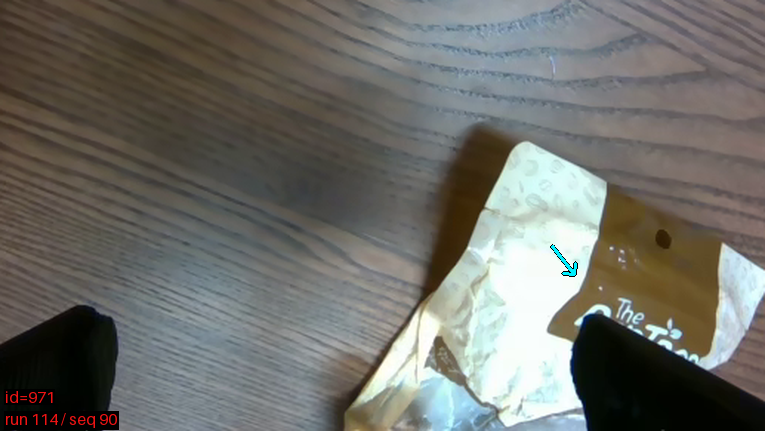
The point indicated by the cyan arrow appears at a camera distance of seven inches.
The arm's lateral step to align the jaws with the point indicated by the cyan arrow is three inches right.
